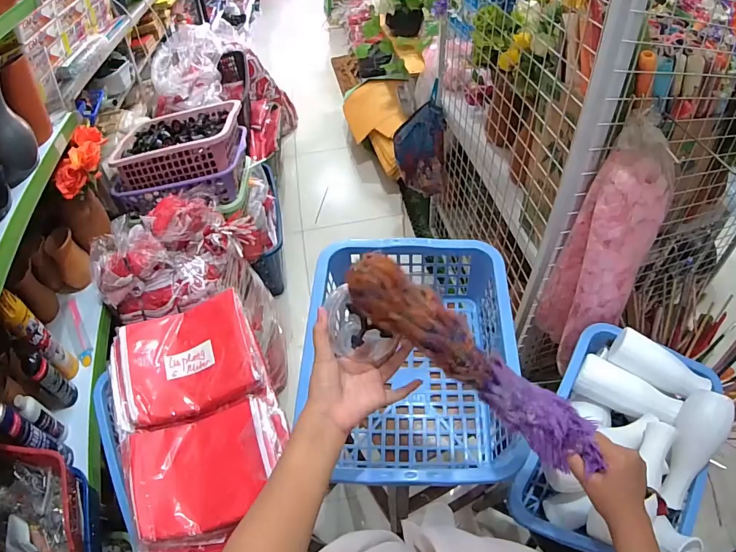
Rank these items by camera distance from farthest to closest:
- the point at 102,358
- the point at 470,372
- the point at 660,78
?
the point at 102,358
the point at 660,78
the point at 470,372

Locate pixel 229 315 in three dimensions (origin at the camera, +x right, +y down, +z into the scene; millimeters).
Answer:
(-232, 70, 725)

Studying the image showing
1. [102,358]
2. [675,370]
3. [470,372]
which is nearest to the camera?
[470,372]

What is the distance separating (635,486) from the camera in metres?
0.404

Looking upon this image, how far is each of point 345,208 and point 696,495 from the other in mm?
1914

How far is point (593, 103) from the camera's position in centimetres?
57.2

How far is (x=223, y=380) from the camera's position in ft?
2.206

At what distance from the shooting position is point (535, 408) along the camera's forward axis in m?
0.445

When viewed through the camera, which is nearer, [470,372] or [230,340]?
[470,372]

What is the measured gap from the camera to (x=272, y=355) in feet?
4.787

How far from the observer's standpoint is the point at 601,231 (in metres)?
0.666

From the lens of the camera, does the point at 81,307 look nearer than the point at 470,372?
No

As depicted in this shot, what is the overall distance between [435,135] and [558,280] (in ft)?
2.721

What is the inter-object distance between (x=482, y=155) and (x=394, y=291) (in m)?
0.880

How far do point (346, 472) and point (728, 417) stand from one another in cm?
59.9

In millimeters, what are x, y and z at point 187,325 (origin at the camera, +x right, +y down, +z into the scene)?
(-325, 94, 753)

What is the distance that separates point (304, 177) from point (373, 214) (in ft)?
1.617

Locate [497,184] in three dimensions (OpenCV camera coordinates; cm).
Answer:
(34.2, -24.3, 113.8)

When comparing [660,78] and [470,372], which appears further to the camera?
[660,78]

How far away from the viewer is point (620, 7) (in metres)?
0.436

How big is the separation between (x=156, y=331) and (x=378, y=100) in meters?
1.744

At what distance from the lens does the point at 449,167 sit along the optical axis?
1.477m

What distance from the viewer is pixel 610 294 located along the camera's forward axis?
2.411ft
